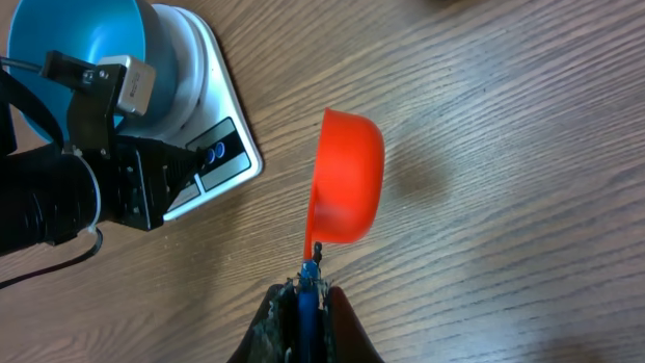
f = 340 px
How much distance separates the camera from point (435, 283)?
About 27.3 cm
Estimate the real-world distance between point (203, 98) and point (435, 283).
About 28.0 cm
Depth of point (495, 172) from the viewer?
About 25.4 cm
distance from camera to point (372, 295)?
About 29.6 cm
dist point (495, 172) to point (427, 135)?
About 5.8 cm
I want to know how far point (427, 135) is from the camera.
About 27.4 cm
